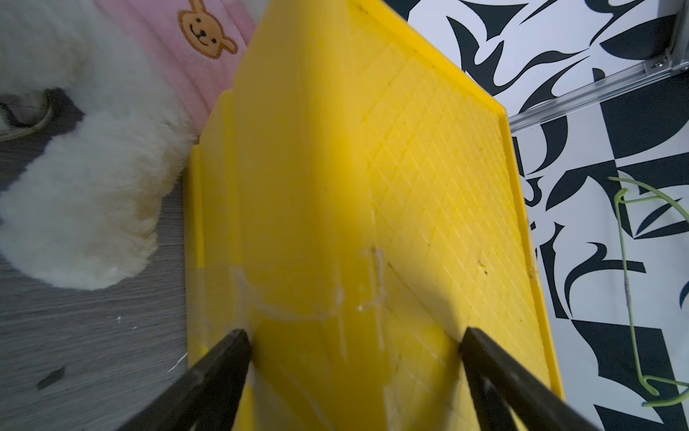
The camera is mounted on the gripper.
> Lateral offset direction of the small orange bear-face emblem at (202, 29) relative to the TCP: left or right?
To grasp the small orange bear-face emblem at (202, 29), the jaws have to slide left.
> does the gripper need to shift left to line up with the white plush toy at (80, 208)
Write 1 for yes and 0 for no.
1
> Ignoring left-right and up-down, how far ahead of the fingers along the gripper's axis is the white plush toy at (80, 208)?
Moving straight along its axis, the tool tip reaches the level of the white plush toy at (80, 208) after 6 centimetres.
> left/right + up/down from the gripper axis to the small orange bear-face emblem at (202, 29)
The sideways and vertical offset from the gripper's axis to the small orange bear-face emblem at (202, 29) is 11 centimetres left and 12 centimetres up.
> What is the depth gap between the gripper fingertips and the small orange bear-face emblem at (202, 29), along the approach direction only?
Projected onto the approach axis, the distance from the fingertips to the small orange bear-face emblem at (202, 29) comes to 15 centimetres.
